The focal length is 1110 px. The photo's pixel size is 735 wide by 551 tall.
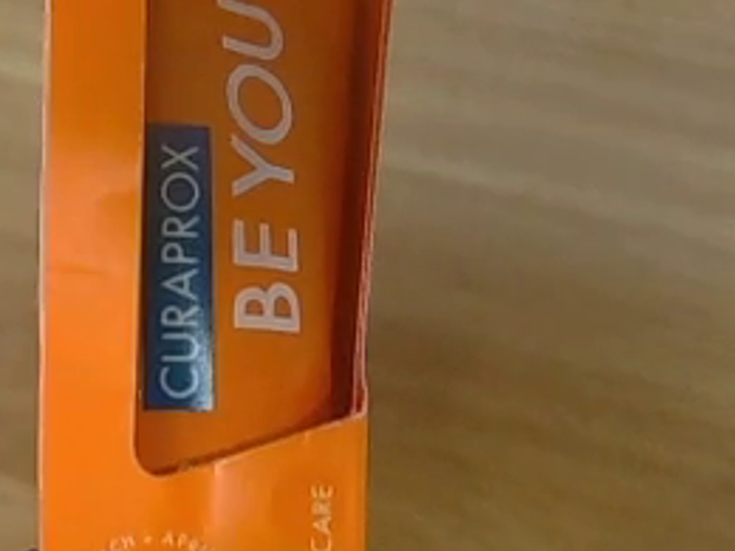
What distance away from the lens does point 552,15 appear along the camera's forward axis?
230mm

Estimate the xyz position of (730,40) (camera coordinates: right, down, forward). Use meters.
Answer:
(0.069, -0.044, 0.234)

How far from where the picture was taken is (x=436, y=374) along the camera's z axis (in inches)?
7.25

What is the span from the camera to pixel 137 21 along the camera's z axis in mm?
120

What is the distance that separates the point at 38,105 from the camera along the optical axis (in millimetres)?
201

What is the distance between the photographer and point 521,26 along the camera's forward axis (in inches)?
8.95

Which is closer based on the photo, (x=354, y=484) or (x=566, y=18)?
(x=354, y=484)

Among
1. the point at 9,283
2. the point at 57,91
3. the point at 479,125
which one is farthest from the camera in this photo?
the point at 479,125

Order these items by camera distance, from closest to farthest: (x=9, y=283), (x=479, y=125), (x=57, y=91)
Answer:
(x=57, y=91), (x=9, y=283), (x=479, y=125)

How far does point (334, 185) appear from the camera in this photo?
0.419 feet

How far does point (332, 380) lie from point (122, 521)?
0.093ft

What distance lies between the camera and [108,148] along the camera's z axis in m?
0.118

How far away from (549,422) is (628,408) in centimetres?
1.4

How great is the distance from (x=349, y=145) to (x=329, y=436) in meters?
0.033

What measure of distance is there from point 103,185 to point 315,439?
0.035 meters

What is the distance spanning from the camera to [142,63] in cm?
12.0

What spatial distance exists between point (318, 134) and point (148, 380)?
0.034 m

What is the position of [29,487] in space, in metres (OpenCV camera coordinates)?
(-0.051, 0.032, 0.162)

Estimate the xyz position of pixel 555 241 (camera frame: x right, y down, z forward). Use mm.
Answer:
(32, -5, 202)

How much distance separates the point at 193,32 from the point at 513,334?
0.285 ft

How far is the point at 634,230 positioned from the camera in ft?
0.676

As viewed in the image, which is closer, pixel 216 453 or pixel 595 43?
pixel 216 453

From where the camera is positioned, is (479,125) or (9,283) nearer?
(9,283)
